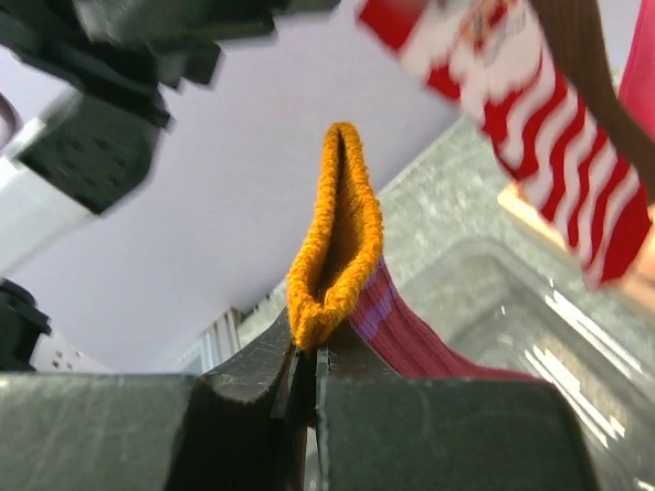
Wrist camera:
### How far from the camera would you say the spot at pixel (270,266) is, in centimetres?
I'd say 81.0 cm.

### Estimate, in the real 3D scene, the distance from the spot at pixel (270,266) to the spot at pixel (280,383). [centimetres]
Somewhere around 74.3 cm.

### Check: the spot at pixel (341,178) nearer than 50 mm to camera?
no

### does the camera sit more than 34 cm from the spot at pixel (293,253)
yes

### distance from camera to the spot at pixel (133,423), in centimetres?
The depth is 3.2 cm.

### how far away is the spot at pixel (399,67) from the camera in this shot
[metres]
Close to 0.683 m.

